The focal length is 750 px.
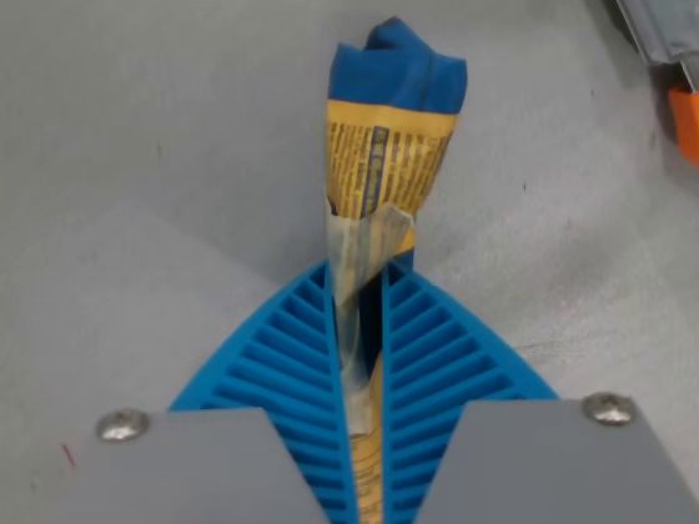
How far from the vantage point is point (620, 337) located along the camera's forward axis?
0.221 metres

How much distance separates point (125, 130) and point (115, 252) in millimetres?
34

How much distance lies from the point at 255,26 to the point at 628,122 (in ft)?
0.324

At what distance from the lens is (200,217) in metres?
0.206

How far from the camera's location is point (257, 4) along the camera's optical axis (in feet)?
0.609

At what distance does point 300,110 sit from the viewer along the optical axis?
0.641 feet

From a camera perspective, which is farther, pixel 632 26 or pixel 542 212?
pixel 542 212

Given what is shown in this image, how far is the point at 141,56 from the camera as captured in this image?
0.190 meters

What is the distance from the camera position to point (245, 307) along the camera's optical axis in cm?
21.6

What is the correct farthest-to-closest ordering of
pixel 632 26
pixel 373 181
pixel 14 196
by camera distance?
pixel 14 196
pixel 632 26
pixel 373 181

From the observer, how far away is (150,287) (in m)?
0.213

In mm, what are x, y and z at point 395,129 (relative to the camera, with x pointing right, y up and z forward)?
(9, 26, 147)

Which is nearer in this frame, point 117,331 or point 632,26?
point 632,26

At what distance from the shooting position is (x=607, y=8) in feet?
0.616

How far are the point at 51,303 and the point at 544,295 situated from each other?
0.140 meters

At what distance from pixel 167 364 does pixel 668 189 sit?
0.149 meters

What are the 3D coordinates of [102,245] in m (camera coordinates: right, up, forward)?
(-0.067, 0.005, 0.208)

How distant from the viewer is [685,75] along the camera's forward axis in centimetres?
19.4

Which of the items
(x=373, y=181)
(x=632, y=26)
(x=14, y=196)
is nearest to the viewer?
(x=373, y=181)

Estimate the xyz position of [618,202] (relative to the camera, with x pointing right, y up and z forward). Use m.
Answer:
(0.073, 0.016, 0.206)

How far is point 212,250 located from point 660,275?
12.6 cm

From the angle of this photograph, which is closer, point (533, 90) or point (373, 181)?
point (373, 181)

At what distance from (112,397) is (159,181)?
2.72 inches
